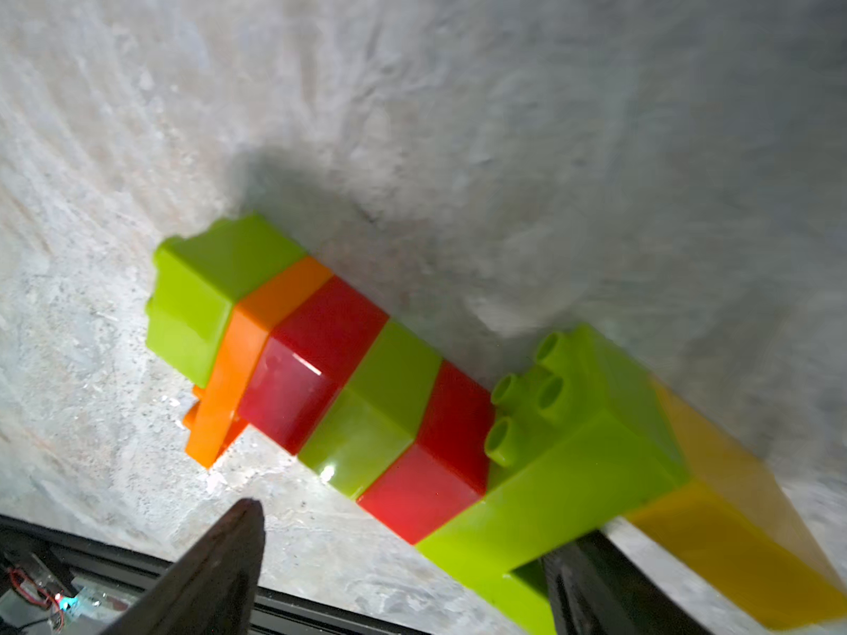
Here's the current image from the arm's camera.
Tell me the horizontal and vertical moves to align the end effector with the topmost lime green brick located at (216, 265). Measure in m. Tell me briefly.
Go 0.041m to the left and 0.061m up.

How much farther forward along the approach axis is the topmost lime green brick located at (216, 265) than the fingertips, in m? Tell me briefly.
The topmost lime green brick located at (216, 265): 0.014m.

